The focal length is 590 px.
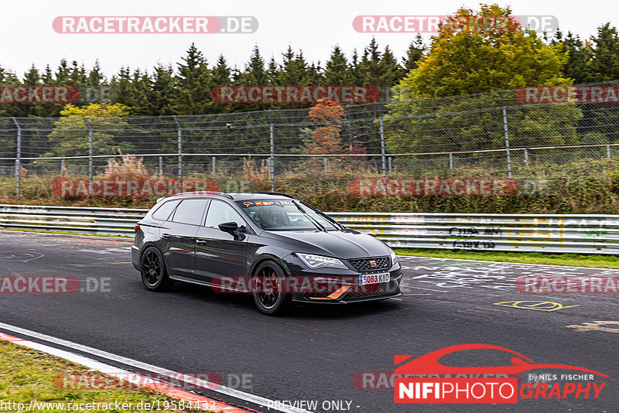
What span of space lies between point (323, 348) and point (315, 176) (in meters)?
12.4

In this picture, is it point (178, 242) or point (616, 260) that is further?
point (616, 260)

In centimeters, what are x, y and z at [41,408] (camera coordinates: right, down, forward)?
(-184, 139, 404)

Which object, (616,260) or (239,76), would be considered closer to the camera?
(616,260)

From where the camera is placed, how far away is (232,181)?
766 inches

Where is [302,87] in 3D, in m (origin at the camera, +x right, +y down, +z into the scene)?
(-0.80, -12.86, 63.56)

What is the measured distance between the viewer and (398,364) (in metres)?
5.30

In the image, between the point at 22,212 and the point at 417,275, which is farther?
the point at 22,212

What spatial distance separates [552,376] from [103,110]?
71503 millimetres

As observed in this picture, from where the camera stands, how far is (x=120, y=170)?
21562 millimetres

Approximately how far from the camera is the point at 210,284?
320 inches

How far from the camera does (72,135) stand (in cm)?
2333

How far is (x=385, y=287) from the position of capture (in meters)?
7.32

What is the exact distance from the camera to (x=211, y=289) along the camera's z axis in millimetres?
9180

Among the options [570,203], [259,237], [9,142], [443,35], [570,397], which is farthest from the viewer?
[443,35]

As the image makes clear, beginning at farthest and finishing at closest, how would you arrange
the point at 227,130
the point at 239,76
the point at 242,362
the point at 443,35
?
the point at 239,76 > the point at 443,35 > the point at 227,130 > the point at 242,362

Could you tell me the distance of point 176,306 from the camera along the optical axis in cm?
802

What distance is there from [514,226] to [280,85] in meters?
56.6

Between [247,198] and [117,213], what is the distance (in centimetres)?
1148

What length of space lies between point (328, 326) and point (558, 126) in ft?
38.2

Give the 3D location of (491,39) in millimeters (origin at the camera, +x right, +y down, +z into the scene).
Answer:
(12291, -11247, 39594)

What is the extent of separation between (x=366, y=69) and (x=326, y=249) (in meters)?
60.8

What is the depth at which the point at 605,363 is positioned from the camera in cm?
525
